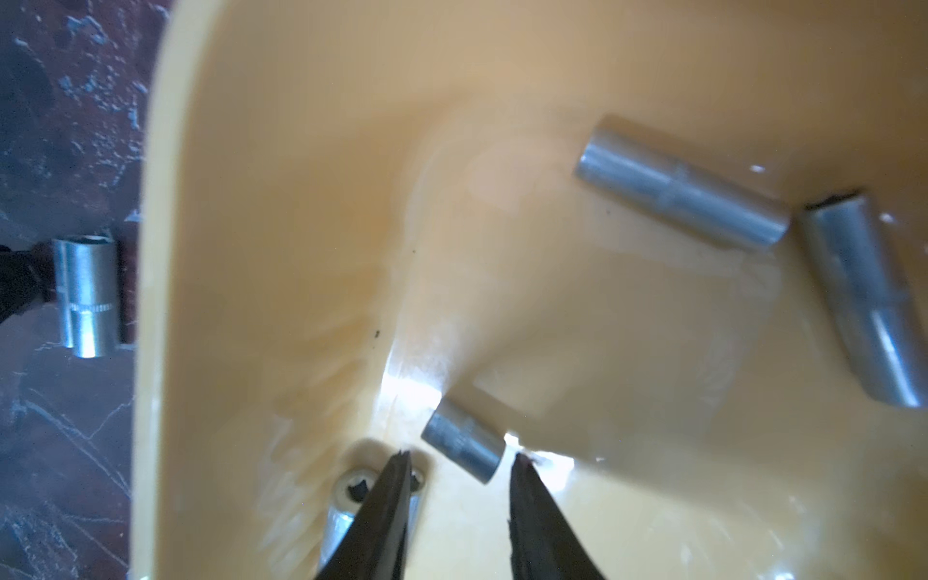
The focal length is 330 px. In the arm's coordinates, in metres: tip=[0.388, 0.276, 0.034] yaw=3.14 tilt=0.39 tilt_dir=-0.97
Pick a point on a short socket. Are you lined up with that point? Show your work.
Short socket: pixel (461, 447)
Where the gripper would land: (465, 451)
Gap right in the image ~ -0.001 m
Gap up in the image ~ 0.001 m
Image right, in the arm's axes = (cos(yaw), sin(yaw)) = (cos(3.14), sin(3.14)) = (-1.000, 0.002)
Image up, in the arm's axes = (-sin(yaw), cos(yaw)) = (-0.002, -1.000)
Move = gap right * image right + gap up * image up = -0.001 * (-1.000, 0.002) + 0.001 * (-0.002, -1.000) = (0.001, -0.001) m
New position = tip + move = (0.388, 0.276) + (0.001, -0.001) = (0.389, 0.275) m
Length of the move = sqrt(0.001**2 + (-0.001)**2) = 0.001 m
Lined up (within 0.02 m)? 0.001 < 0.02, so yes
